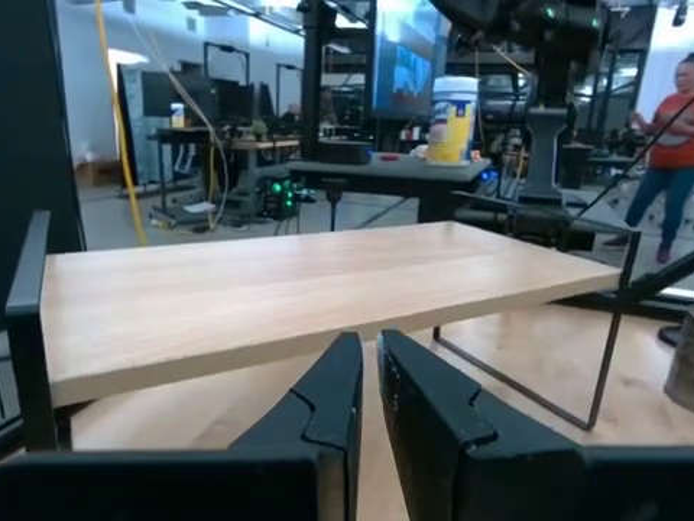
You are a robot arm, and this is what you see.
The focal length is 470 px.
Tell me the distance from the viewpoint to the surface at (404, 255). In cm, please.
39.2 cm.
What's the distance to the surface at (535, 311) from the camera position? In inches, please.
26.9 in.
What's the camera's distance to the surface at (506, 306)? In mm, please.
313 mm.
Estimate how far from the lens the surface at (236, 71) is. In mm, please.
5036 mm.
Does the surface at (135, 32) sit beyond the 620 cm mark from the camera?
No.
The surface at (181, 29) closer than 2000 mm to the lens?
No.
